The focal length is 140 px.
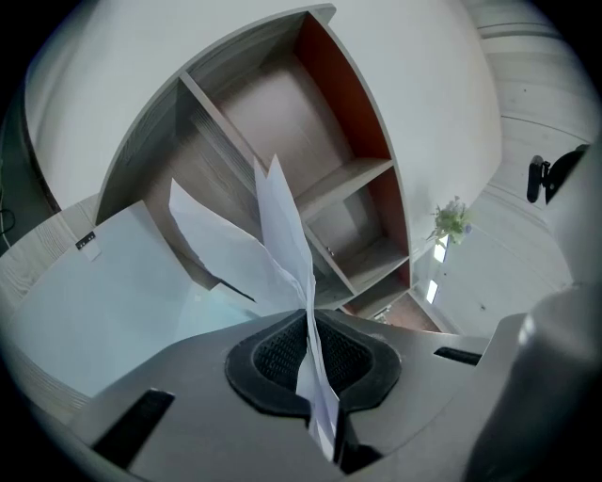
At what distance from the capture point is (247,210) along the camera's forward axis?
33.2 cm

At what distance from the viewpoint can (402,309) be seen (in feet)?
12.51

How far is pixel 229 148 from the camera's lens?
9.57 inches

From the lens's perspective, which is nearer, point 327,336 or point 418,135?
point 327,336

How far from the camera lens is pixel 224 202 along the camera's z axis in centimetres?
30.8

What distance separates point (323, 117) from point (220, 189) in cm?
28.9

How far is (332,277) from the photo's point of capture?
0.51 meters

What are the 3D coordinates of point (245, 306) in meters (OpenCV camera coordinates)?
(-0.178, 0.196, 0.389)

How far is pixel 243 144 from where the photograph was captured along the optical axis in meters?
0.16

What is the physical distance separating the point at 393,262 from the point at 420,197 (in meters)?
0.30

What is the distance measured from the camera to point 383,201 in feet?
1.16

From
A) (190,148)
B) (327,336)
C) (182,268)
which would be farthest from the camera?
(182,268)

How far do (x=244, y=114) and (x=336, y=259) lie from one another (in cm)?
48.8

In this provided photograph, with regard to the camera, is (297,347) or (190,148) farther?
(190,148)

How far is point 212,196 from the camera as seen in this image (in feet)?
0.96

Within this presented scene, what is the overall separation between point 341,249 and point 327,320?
40.5cm

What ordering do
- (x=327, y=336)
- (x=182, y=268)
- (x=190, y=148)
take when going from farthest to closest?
(x=182, y=268) → (x=190, y=148) → (x=327, y=336)

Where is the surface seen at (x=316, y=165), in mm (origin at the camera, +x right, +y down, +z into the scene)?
(30, -185, 319)

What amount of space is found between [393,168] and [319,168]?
17.0 centimetres

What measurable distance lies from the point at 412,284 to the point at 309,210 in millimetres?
599

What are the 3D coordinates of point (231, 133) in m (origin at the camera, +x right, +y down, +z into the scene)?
(-0.095, -0.143, 0.149)

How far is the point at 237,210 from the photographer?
32.7 cm

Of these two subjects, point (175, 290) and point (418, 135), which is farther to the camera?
point (418, 135)
